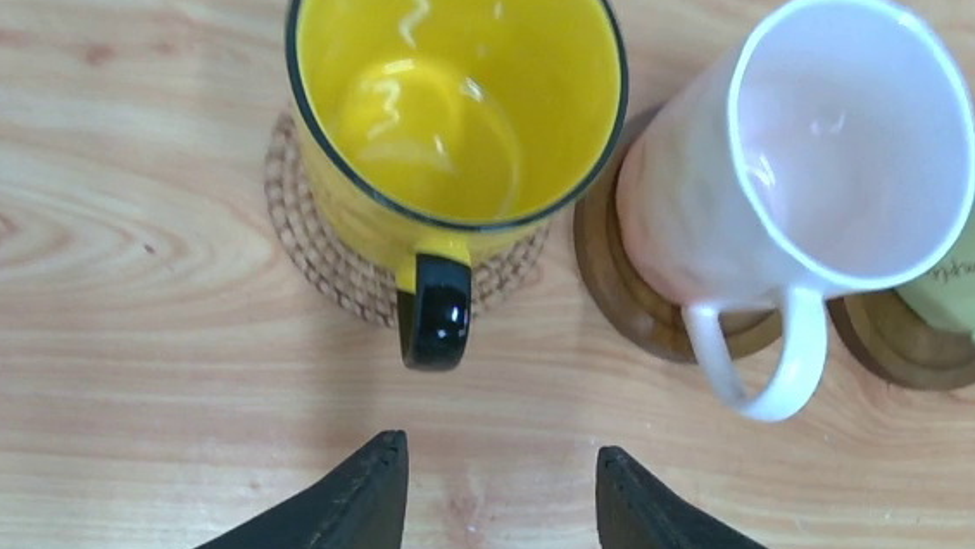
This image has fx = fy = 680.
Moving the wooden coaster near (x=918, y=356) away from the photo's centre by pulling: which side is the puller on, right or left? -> right
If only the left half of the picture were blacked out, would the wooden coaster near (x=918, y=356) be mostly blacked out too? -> no
